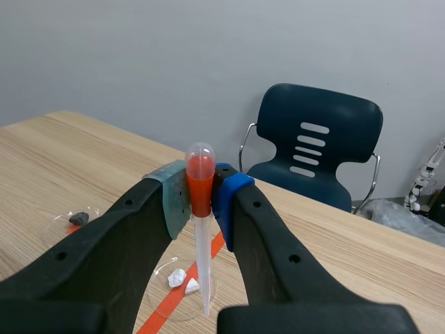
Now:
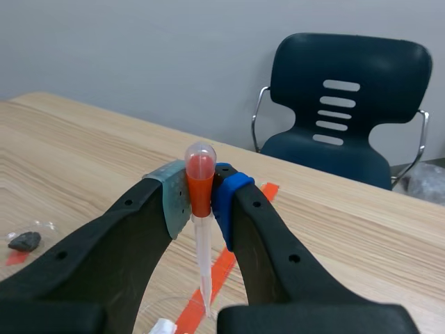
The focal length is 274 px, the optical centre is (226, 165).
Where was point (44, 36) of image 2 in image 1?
[73, 64]
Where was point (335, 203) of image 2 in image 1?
[296, 211]
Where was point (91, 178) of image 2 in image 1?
[120, 181]
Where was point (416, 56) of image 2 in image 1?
[371, 111]
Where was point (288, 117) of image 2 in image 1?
[270, 150]
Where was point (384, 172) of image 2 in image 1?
[347, 202]
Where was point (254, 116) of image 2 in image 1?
[241, 146]
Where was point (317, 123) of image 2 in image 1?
[294, 157]
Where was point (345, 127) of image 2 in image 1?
[317, 162]
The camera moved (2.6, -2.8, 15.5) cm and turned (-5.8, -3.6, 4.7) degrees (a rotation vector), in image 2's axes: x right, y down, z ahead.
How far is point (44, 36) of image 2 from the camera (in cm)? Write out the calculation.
In image 1: (73, 64)
Lens distortion: small
Corrected for the turn = (73, 64) rotated by (5.8, 3.6, -4.7) degrees = (80, 48)
Shift in x = 80 − 44 = 36 px
Pixels from centre = 80 − 226 = -146 px
Depth = (focal length × move right − pixels from centre × move ahead) / shift = (274 × 2.6 − (-146) × 15.5) / 36 = (712.4 − (-2263)) / 36 = 2975.4 / 36 = 82.7 cm
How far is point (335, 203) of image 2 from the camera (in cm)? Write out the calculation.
In image 1: (296, 211)
Lens distortion: small
Corrected for the turn = (296, 211) rotated by (5.8, 3.6, -4.7) degrees = (316, 177)
Shift in y = 177 − 203 = -26 px
Pixels from centre = 177 − 165 = 12 px
Depth = (focal length × move down − pixels from centre × move ahead) / shift = (274 × (-2.8) − 12 × 15.5) / (-26) = (-767.2 − 186) / (-26) = -953.2 / (-26) = 36.7 cm
